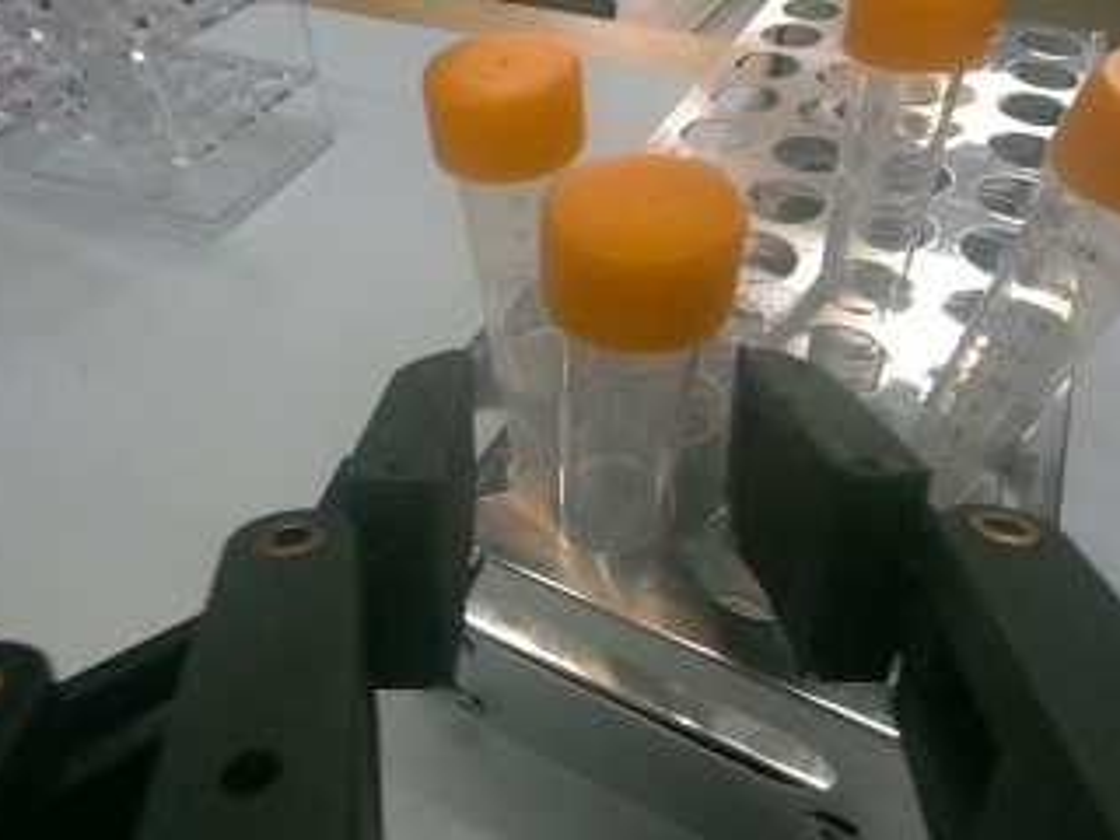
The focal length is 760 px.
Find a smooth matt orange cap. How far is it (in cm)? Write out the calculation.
Position in the image: (502, 85)
Endpoints: (428, 106), (582, 106)
Span in pixels = 582 − 428 = 154 px
Real span ≈ 2.0 cm
Depth = focal length × real span / span in pixels = 760 × 2.0 / 154 = 9.9 cm
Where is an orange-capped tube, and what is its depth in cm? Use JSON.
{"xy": [645, 211], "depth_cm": 6.4}
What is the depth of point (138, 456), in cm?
22.3
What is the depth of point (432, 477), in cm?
7.3
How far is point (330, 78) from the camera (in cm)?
38.9
